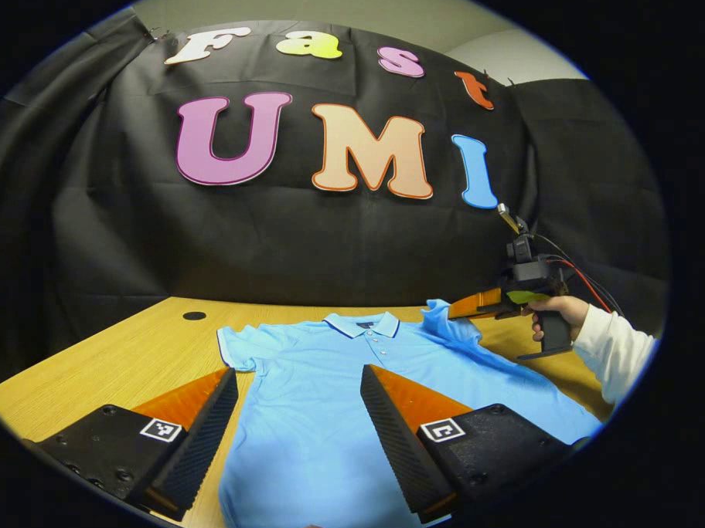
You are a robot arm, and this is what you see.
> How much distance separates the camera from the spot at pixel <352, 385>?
About 0.288 m.
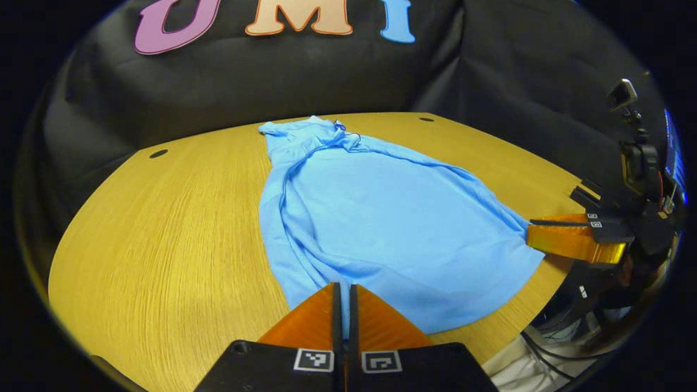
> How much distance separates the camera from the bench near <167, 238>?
About 0.175 m.
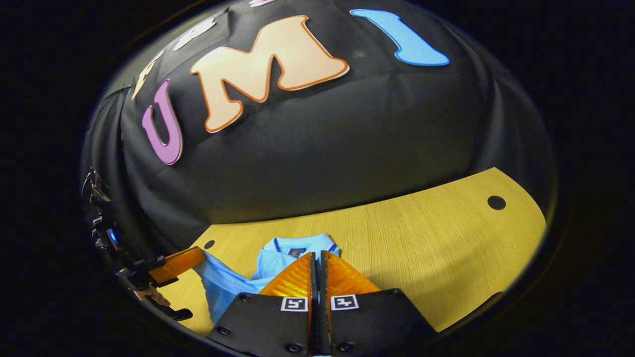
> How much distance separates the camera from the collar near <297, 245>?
About 0.350 m.
